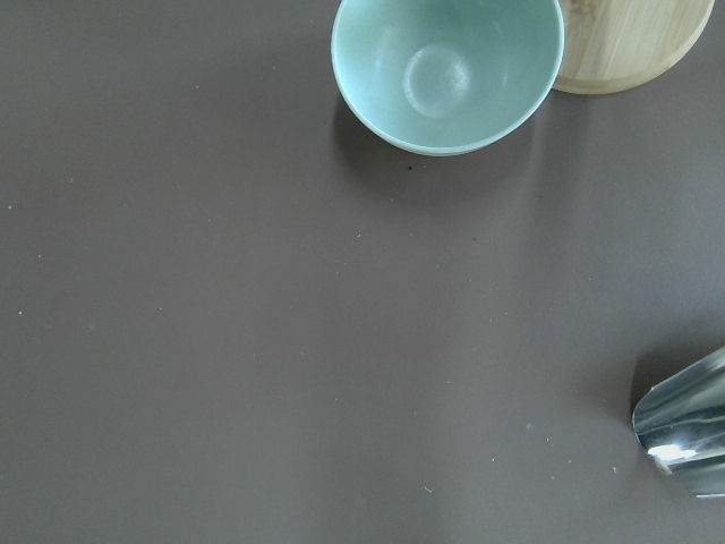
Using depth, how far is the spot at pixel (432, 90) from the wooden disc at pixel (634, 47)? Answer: 5.2 inches
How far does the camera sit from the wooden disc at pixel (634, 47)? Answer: 13.3 inches
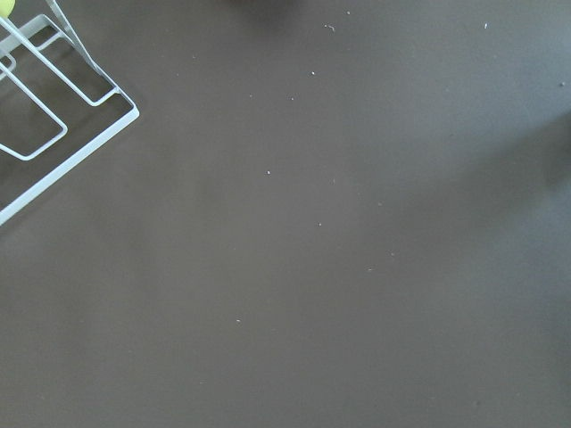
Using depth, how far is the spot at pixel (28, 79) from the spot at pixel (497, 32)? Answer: 18.3 inches
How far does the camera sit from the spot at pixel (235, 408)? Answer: 13.0 inches
